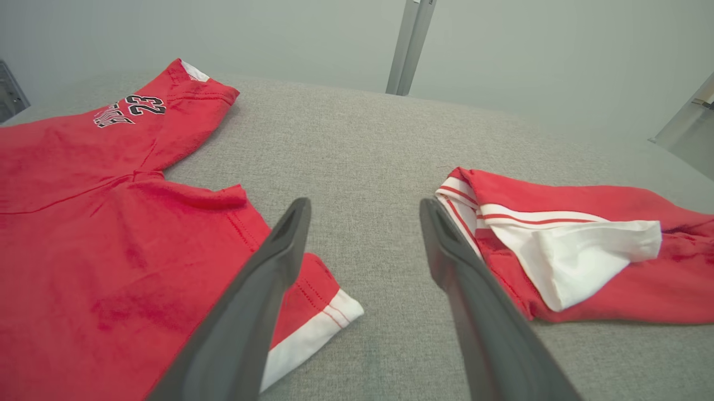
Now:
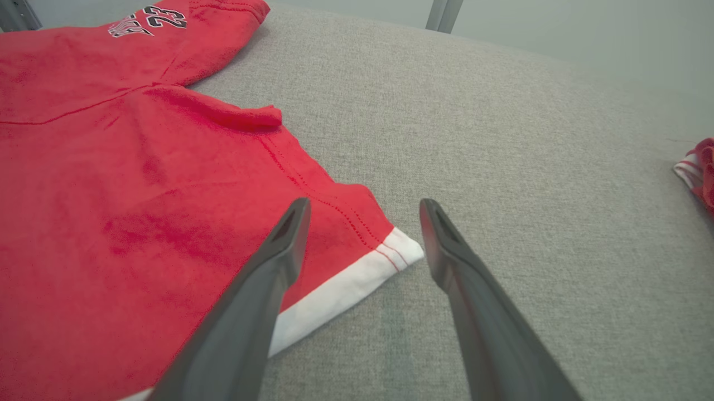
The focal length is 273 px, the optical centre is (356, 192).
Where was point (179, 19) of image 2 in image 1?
[158, 105]
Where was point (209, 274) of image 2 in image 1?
[182, 344]
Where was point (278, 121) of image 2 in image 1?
[243, 200]
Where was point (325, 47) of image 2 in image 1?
[289, 121]
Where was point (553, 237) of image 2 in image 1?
hidden
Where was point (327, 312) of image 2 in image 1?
[281, 369]
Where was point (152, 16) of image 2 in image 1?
[133, 105]
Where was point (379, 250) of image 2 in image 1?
[325, 311]
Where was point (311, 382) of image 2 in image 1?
out of view
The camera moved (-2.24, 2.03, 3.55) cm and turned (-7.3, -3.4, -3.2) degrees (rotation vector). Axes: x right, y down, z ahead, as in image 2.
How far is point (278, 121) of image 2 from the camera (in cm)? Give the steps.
Same point in image 1: (243, 200)
Lens distortion: small
Corrected for the turn = (243, 200) rotated by (7.3, 3.4, 3.2) degrees = (262, 160)
Shift in y = 160 - 121 = 39 px
Pixels from centre = 160 - 192 = -32 px
Depth = (focal length × move down - pixels from centre × move ahead) / shift = (273 × 2.03 - (-32) × 3.55) / 39 = (554.19 - (-113.6)) / 39 = 667.79 / 39 = 17.1 cm
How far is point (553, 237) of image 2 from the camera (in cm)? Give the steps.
Same point in image 1: hidden, so can't triangulate
Depth ≈ 16.7 cm
